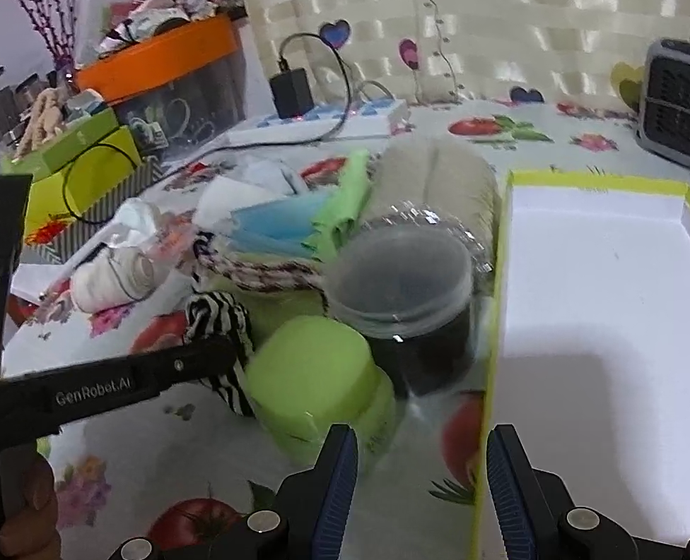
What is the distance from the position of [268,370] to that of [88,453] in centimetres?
17.5

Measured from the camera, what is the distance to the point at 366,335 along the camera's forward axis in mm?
183

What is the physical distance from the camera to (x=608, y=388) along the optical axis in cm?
18.3

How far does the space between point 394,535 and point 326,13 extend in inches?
25.38

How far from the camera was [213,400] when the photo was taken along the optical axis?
0.247 meters

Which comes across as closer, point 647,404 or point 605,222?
point 647,404

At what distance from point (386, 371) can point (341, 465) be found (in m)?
0.105

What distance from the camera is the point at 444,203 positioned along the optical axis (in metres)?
0.235

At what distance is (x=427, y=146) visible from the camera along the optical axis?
0.947ft

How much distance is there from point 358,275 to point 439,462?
95mm

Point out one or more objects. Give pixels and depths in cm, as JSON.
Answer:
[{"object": "box", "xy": [633, 361], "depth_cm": 19.0}]

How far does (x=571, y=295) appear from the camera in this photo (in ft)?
0.778

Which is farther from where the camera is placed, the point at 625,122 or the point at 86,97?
the point at 86,97

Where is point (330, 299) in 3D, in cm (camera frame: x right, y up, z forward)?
(-0.7, -0.9, 19.7)

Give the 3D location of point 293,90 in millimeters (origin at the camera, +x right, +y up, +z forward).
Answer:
(-77, 260, 554)

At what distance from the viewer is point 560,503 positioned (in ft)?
0.238

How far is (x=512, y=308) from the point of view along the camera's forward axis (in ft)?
0.789

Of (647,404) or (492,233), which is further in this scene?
(492,233)
